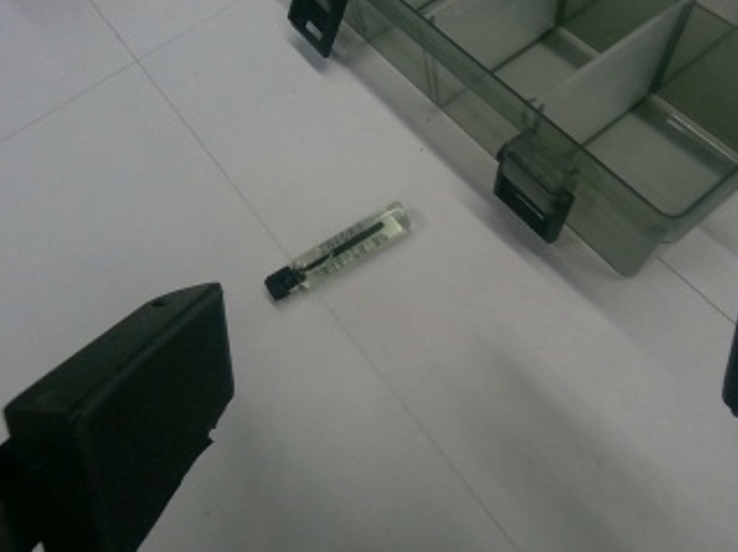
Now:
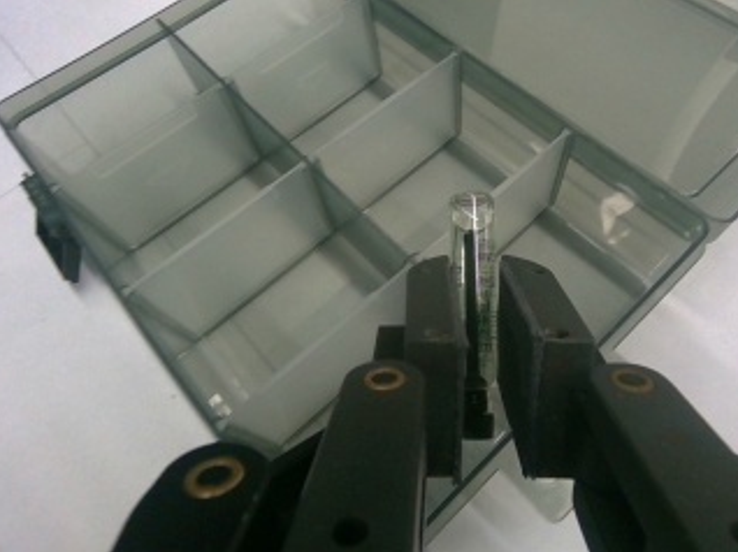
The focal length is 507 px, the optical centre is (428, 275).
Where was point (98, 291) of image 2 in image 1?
[337, 70]
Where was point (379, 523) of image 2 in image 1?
on the gripper
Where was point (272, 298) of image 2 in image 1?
[501, 76]
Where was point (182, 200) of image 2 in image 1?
out of view
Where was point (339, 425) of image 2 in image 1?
on the gripper
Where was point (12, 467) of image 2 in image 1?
[286, 197]
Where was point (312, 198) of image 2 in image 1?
out of view
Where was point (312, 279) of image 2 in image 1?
[536, 62]
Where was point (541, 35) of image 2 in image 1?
out of view
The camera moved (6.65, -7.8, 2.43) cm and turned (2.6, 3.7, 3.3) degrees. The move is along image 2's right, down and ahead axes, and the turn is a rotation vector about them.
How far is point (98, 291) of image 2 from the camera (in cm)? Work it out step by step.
In image 1: (337, 70)
Lens distortion: small
Without the rotation = (337, 70) rotated by (-2.6, -3.7, -3.3) degrees = (294, 100)
Parallax in x = 294 − 98 = 196 px
Pixels from centre = 294 − 428 = -134 px
Depth = (focal length × move right − pixels from centre × move ahead) / parallax = (507 × 6.65 − (-134) × 2.43) / 196 = (3371.55 − (-325.62)) / 196 = 3697.17 / 196 = 18.9 cm
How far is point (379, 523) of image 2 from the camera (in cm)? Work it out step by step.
In image 1: it moves with the camera, so can't triangulate
Depth by eye ≈ 4.8 cm
